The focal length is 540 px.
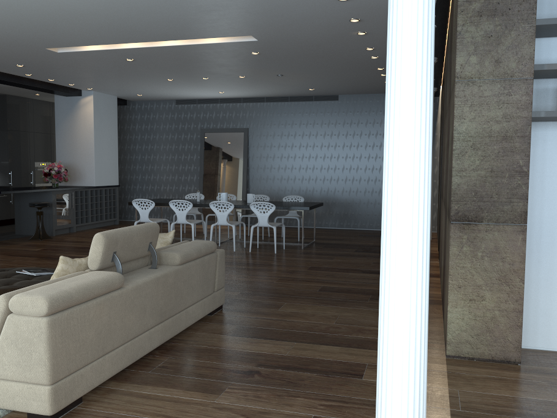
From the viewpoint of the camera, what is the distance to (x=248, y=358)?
396 centimetres

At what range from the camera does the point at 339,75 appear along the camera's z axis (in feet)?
31.2

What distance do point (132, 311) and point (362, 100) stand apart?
30.5 ft

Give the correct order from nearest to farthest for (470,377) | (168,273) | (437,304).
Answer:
1. (470,377)
2. (168,273)
3. (437,304)

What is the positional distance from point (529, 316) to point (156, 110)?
10901mm

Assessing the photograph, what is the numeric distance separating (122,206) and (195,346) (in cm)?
1022

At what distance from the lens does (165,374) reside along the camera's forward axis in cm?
363

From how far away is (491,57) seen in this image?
3763 mm

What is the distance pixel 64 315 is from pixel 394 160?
81.3 inches

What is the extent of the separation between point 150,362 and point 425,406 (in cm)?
238

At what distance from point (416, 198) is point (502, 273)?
90.4 inches

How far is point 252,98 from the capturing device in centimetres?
1282

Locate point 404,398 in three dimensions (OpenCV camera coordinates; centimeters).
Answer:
(45, 68, 194)

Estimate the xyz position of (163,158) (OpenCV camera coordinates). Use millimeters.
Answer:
(-2842, -1247, 13403)

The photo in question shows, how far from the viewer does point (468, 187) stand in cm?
387

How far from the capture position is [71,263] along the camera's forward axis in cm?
363

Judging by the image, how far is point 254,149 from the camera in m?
12.7

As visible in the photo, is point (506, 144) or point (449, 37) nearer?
point (506, 144)

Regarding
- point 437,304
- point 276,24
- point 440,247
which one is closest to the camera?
point 437,304

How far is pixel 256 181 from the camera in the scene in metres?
12.8

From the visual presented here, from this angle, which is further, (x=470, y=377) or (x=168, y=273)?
(x=168, y=273)

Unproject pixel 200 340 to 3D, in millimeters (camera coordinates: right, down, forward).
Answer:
(-629, 1055, 4353)

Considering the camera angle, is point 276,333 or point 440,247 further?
point 440,247
